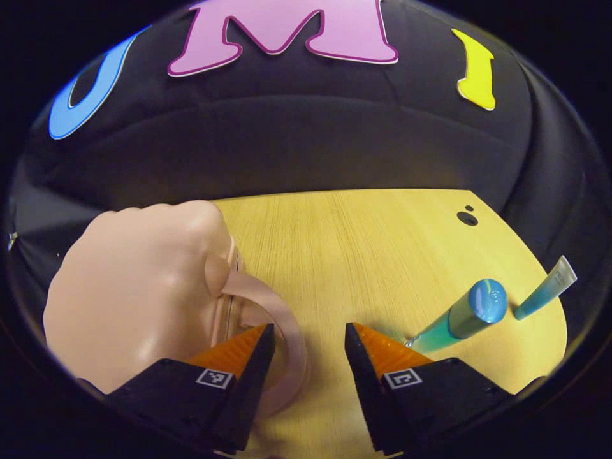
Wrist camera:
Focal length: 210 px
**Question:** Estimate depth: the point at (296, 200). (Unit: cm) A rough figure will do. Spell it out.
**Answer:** forty-three centimetres

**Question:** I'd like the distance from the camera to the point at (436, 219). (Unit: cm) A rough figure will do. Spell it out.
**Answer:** thirty-nine centimetres

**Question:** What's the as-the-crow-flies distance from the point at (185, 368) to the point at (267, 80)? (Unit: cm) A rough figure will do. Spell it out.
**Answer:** thirty-seven centimetres

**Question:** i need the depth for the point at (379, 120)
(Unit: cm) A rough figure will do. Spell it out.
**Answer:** thirty centimetres

